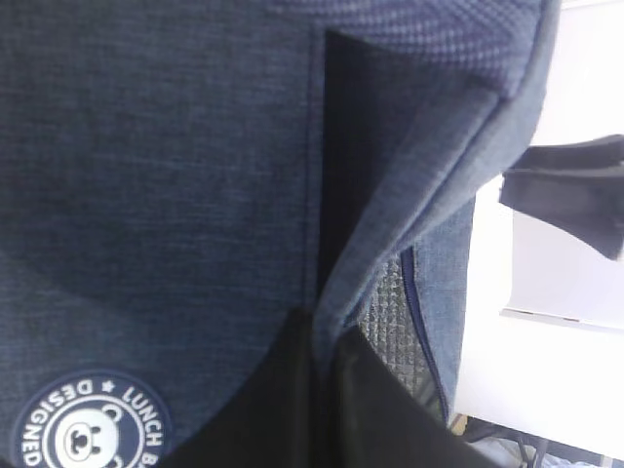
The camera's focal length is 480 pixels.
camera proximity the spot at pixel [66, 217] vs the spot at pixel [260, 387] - The spot at pixel [260, 387].
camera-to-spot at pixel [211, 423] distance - 0.072 m.
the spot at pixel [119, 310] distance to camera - 0.110 m.
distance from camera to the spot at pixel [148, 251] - 0.110 m.
